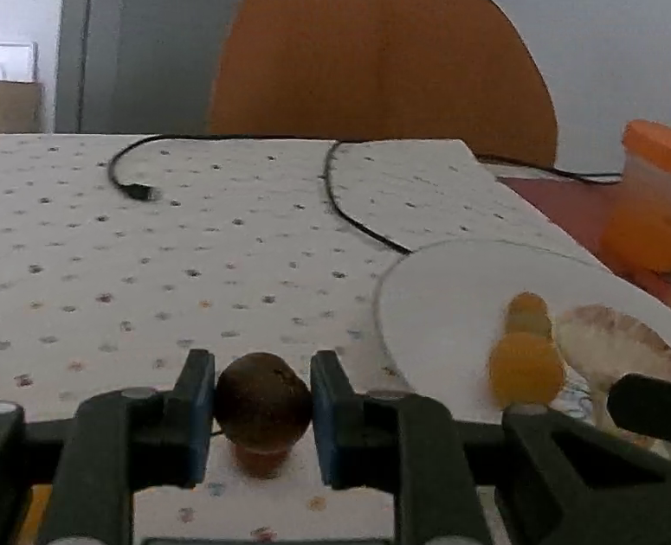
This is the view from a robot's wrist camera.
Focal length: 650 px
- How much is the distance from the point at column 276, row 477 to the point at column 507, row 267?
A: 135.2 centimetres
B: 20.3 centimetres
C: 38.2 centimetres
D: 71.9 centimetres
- B
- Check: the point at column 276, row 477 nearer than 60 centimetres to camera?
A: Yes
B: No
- A
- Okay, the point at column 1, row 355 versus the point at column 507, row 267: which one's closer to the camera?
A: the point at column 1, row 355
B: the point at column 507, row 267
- A
